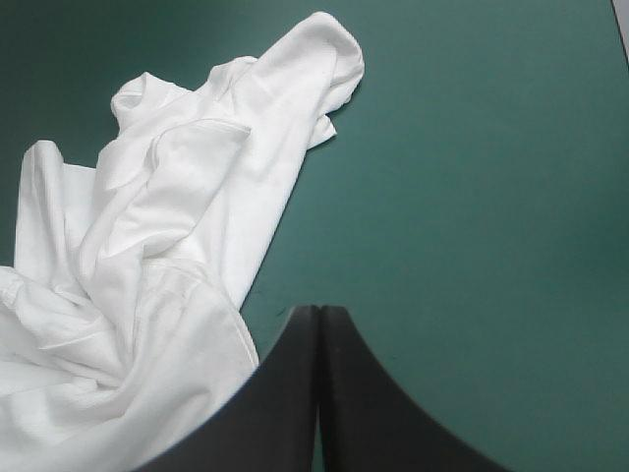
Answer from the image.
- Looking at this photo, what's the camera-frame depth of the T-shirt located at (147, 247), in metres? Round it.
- About 0.36m.
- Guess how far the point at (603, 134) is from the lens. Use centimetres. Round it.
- About 44cm.
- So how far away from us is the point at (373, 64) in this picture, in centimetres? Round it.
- About 46cm.
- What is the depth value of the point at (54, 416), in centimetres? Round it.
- About 31cm.
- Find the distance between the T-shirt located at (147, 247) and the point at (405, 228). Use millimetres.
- About 201mm.
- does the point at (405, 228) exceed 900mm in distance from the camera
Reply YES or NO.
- NO.
